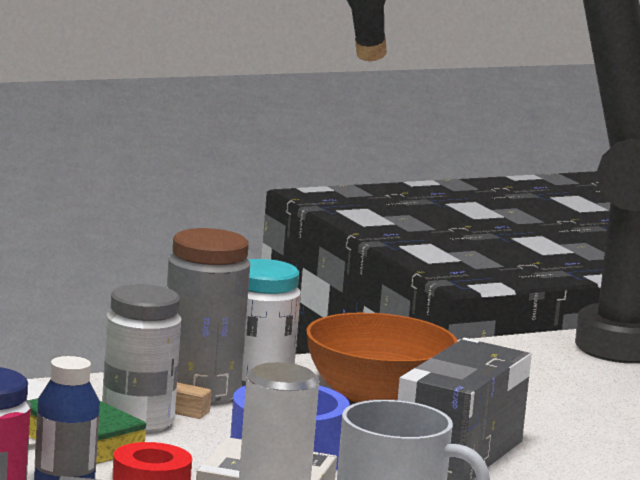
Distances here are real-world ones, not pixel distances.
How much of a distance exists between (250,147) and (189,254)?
4200 millimetres

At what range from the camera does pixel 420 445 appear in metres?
1.828

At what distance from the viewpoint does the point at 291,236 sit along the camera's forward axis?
336.7cm

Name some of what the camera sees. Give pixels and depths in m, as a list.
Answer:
- block (192, 401): 2.067 m

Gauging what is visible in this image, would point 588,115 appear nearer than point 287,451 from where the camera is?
No

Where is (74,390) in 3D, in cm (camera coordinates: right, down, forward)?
(-18.7, 11.4, 187.1)

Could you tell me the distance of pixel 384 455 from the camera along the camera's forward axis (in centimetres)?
182.7

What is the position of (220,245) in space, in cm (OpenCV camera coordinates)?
(-8.4, 0.5, 207.2)

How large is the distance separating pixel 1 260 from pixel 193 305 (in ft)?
10.218

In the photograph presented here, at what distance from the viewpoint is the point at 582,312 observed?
233.4 centimetres

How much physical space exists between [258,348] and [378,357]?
122mm

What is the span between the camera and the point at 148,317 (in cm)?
199.4

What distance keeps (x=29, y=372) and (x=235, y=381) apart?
2417 millimetres

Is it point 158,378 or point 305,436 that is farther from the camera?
point 158,378

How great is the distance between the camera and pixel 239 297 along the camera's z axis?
6.840 feet

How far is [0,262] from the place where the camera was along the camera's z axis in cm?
512.3

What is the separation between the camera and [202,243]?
81.65 inches

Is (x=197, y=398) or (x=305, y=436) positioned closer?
(x=305, y=436)
